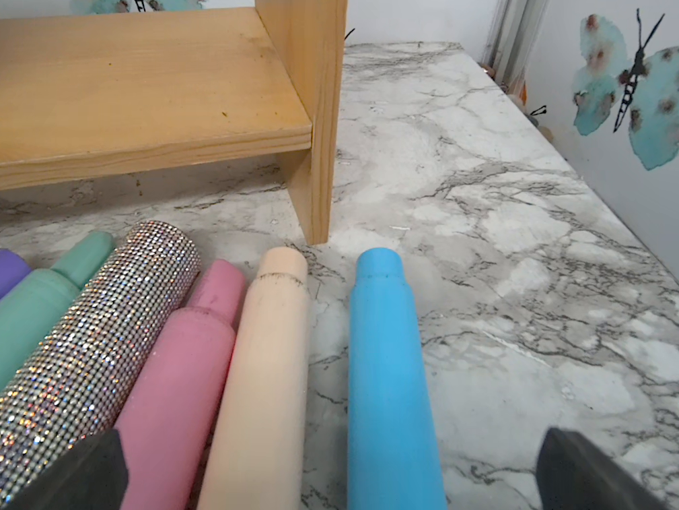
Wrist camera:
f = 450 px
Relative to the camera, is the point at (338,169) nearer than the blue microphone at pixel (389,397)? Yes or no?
no
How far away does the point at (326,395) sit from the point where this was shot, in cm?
Roughly 21.0cm from the viewpoint.
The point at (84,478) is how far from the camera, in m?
I'd estimate 0.088m.
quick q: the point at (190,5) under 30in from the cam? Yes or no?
yes
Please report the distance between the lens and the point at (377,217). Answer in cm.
Somewhere near 28.7cm.
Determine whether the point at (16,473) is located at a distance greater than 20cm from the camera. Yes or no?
no
